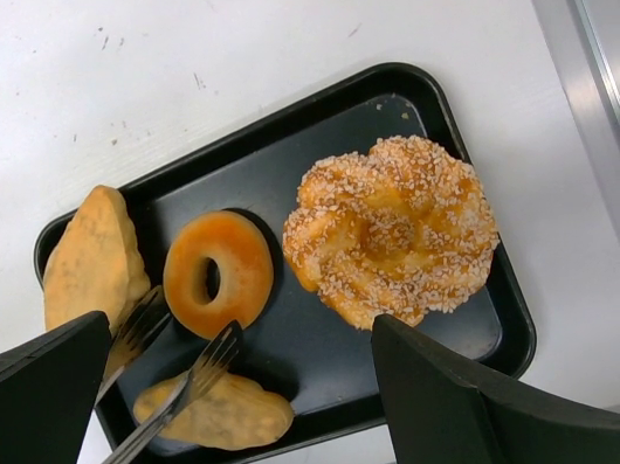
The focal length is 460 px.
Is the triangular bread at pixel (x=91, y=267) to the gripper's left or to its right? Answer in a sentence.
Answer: To center on the triangular bread at pixel (x=91, y=267), the arm must translate left.
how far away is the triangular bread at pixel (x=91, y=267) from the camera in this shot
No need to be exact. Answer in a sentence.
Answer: The distance between the lens and the triangular bread at pixel (x=91, y=267) is 13 inches.
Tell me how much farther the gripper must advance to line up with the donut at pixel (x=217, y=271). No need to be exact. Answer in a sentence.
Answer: Depth-wise, along the approach, the donut at pixel (x=217, y=271) lies in front of the fingers by 6 inches.
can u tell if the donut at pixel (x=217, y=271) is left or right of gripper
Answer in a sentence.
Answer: The lateral correction needed for the donut at pixel (x=217, y=271) is to the left.
